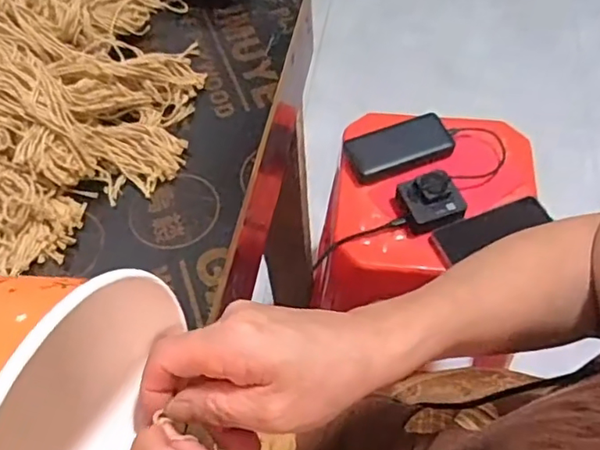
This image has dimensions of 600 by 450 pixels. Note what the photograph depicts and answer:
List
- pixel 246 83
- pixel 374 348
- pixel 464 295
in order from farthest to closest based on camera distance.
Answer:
pixel 246 83 → pixel 464 295 → pixel 374 348

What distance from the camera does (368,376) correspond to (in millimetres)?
286

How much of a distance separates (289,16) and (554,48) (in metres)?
1.624

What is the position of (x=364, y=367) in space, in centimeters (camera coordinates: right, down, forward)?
(3.3, 7.3, 28.5)

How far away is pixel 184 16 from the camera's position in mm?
503

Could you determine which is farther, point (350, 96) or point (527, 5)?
point (527, 5)

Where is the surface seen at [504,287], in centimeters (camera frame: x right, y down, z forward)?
(12.6, 3.8, 34.4)

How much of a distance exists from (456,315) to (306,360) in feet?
0.324

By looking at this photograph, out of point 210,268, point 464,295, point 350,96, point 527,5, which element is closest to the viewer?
point 464,295

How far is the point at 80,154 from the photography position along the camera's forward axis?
39.1 cm

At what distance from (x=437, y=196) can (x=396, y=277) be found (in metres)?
0.127

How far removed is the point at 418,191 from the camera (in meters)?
0.773

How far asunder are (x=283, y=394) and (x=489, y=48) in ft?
5.493

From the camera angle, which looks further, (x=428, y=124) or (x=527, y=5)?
(x=527, y=5)

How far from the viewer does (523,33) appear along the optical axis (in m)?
1.721

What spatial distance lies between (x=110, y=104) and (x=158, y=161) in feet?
0.181

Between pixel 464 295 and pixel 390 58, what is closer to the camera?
pixel 464 295

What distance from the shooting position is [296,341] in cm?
27.8

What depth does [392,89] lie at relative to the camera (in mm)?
1697

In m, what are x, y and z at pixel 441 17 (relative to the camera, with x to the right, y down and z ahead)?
(0.416, -0.608, 1.638)

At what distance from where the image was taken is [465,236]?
2.487 feet

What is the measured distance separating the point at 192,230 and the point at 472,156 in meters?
0.572

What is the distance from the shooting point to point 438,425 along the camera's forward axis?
1.578ft
